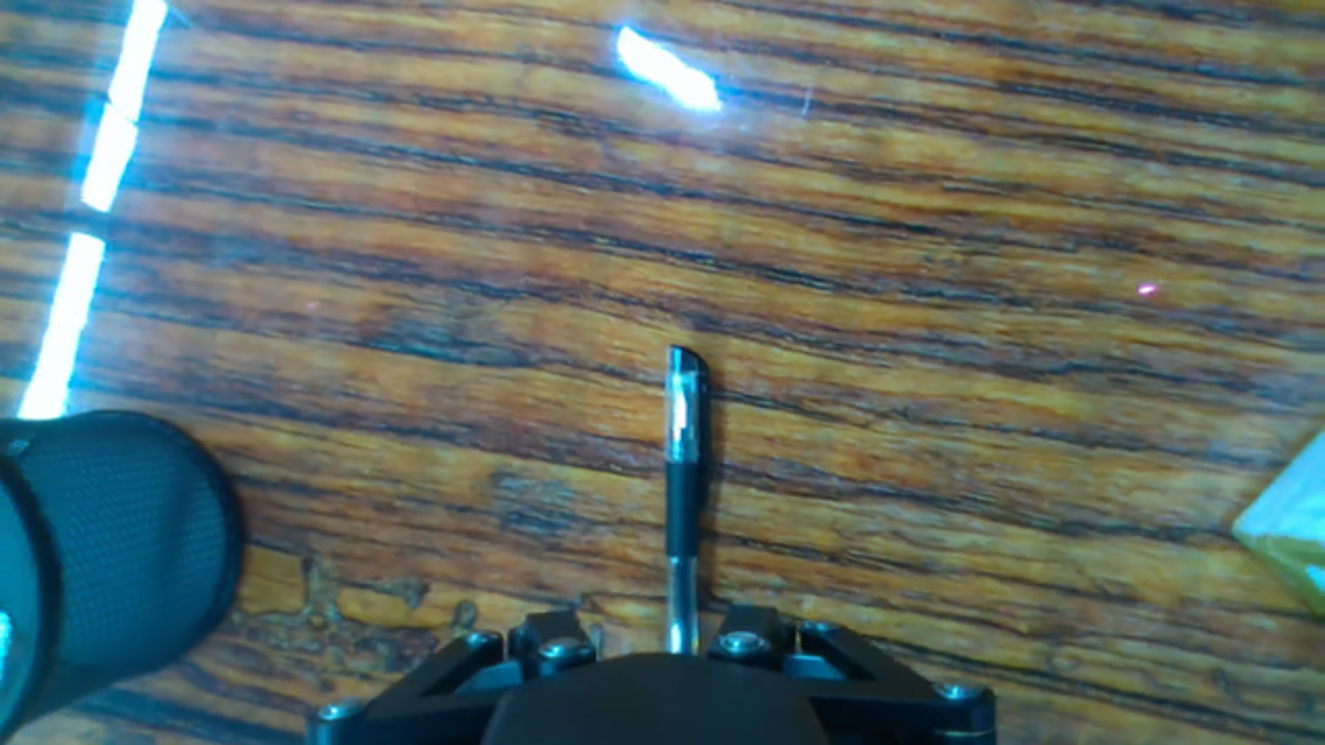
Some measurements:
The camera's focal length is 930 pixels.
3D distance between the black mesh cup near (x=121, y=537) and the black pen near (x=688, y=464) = 157 millimeters
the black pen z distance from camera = 287 millimeters
